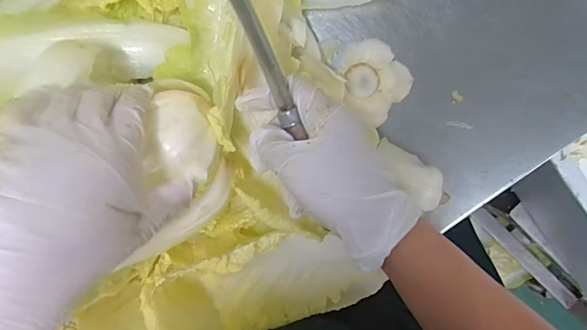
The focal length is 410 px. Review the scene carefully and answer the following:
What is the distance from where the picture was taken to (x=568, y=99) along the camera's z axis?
37.2cm

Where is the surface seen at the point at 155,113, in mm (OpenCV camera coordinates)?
(-101, -38, 298)

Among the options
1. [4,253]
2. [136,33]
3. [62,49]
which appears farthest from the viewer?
[136,33]

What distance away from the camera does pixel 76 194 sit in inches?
9.31

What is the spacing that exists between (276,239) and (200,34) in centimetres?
18.4

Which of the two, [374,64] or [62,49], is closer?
[62,49]

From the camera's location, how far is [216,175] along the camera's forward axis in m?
0.315

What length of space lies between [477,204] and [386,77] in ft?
0.490

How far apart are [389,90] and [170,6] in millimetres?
203

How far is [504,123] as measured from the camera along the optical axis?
1.241 feet

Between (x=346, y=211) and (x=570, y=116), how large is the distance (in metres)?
0.259

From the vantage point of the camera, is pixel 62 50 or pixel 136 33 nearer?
pixel 62 50

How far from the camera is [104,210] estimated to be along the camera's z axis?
0.804 ft

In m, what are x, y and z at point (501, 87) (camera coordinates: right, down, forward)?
(0.194, -0.072, 0.380)

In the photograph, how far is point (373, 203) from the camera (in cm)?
25.1

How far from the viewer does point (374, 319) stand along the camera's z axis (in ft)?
1.141

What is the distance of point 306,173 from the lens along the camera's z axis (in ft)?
0.855

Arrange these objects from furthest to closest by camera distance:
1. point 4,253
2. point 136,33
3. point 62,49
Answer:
point 136,33, point 62,49, point 4,253

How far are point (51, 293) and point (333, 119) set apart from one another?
0.193 meters

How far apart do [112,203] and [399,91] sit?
0.257 meters

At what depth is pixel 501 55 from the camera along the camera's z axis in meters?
0.380

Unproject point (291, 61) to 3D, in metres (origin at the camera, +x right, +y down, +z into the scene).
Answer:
(-0.001, -0.084, 0.331)
